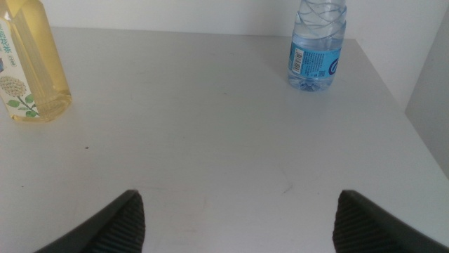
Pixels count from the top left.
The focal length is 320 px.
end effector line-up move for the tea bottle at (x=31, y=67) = 21.5 cm to the left, then 1.1 cm up.
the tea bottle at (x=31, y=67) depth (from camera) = 34.5 cm.
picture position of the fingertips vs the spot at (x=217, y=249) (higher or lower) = Higher.
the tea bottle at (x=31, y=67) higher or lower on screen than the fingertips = Higher.
